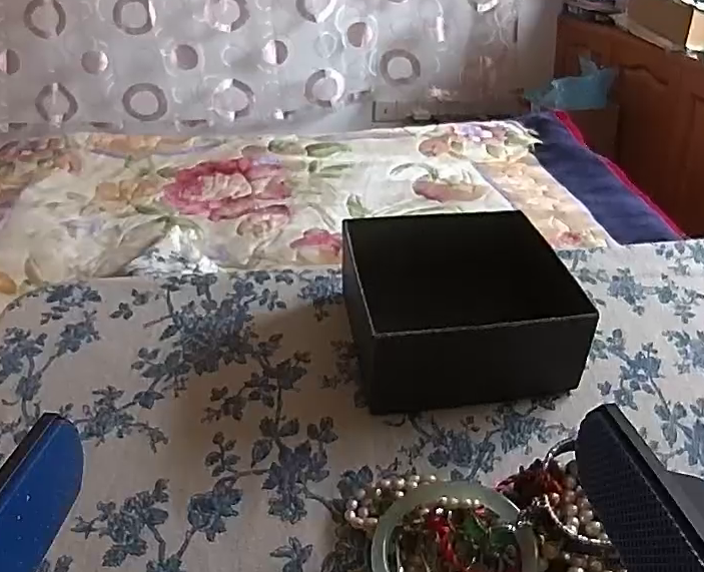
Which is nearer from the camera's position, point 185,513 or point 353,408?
point 185,513

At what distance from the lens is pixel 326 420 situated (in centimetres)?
33.2

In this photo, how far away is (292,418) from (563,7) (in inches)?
91.74

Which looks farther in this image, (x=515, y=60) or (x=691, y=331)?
(x=515, y=60)

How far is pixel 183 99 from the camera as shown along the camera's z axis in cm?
206.8

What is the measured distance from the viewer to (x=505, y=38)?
7.054 ft

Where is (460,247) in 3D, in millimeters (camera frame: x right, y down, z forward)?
(74, -26, 420)

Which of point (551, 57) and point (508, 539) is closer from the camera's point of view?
point (508, 539)

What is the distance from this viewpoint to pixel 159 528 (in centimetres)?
26.6

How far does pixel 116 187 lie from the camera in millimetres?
1245

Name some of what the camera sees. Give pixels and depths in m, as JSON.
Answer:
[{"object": "open black box", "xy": [462, 305], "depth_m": 0.414}, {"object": "floral quilt", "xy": [230, 191], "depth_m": 1.250}]

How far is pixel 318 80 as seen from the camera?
2143 mm

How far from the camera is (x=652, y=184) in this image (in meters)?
1.811

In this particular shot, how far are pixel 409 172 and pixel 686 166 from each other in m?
0.944

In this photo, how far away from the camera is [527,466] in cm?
30.2

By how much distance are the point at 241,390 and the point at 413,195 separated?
3.119 feet

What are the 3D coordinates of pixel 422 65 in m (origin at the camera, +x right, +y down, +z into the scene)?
(0.263, -0.808, 2.162)

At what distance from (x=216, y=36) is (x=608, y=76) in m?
1.361
